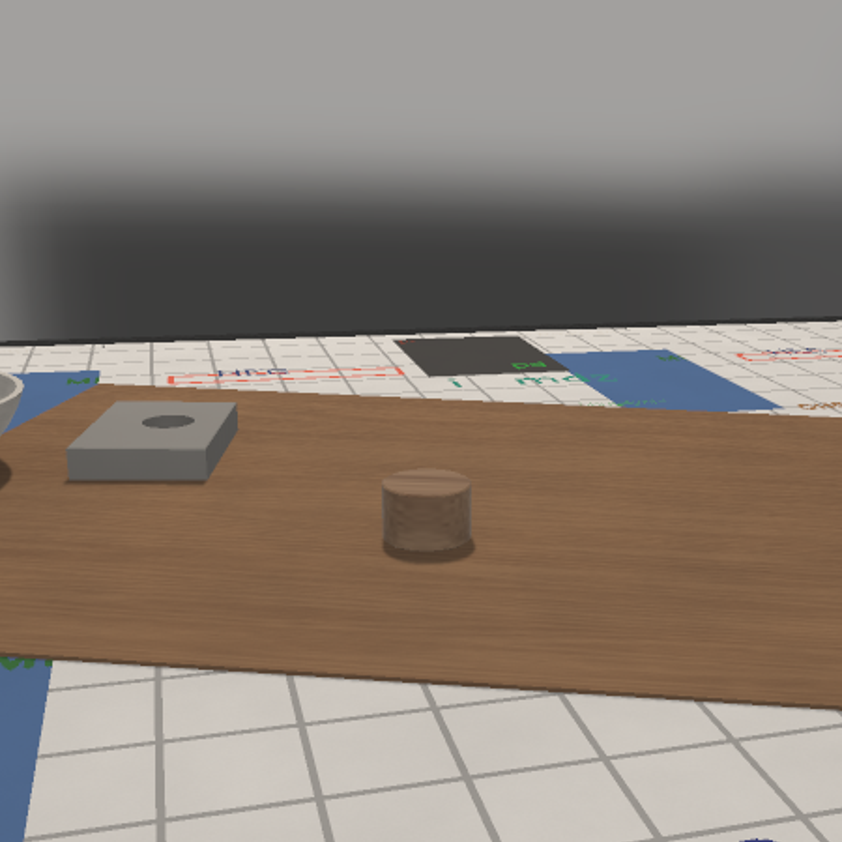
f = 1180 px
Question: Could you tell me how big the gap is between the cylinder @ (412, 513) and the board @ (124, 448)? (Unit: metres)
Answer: About 0.102 m

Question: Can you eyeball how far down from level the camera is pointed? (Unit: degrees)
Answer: About 15°

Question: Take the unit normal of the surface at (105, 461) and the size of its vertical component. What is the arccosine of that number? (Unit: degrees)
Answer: About 90°

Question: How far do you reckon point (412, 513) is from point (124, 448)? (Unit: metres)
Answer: About 0.153 m

